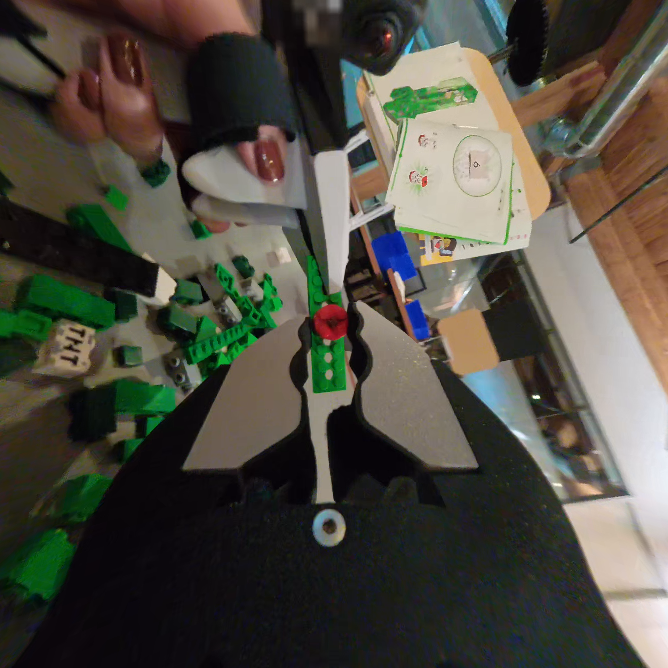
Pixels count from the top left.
the spot at x=415, y=256 camera depth:
3.968 metres
the spot at x=55, y=298/the spot at x=375, y=441 closer to camera:
the spot at x=375, y=441
larger camera distance the spot at x=72, y=230 or the spot at x=219, y=482:
the spot at x=72, y=230
distance camera to the spot at x=589, y=50:
2.181 metres
the spot at x=47, y=226 depth:
0.094 metres
